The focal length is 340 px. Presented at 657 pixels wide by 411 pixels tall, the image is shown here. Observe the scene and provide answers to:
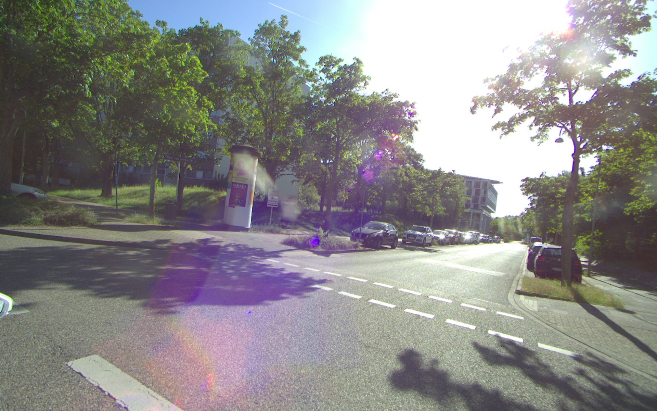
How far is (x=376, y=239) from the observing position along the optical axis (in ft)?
63.2

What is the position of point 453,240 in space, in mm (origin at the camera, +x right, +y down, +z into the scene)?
(14644, 2940, 40014)

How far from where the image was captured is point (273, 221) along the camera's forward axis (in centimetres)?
2340

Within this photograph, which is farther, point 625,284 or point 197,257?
point 625,284

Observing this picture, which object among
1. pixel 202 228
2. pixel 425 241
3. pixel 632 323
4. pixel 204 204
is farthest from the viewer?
pixel 425 241

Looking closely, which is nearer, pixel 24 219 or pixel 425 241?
pixel 24 219

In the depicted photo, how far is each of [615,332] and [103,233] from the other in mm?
13177

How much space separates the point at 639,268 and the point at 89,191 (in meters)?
42.9

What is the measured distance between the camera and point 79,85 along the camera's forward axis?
1033cm

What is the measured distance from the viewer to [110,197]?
26.1 meters

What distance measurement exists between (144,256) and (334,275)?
188 inches

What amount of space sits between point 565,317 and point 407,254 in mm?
12414

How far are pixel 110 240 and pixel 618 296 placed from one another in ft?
51.8

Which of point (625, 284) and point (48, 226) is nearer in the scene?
point (48, 226)

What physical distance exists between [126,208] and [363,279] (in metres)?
19.4

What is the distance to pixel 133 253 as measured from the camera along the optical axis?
28.2 feet

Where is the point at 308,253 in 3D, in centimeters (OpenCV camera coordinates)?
(-84, 150, 1336)

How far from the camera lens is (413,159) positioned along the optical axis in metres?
50.8

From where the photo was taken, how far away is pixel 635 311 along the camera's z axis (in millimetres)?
8603

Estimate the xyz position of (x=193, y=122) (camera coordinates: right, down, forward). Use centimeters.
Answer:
(-565, -367, 1397)

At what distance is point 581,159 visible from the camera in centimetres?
1101

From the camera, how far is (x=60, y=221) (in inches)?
420

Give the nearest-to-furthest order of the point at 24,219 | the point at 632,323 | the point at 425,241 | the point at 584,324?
the point at 584,324, the point at 632,323, the point at 24,219, the point at 425,241
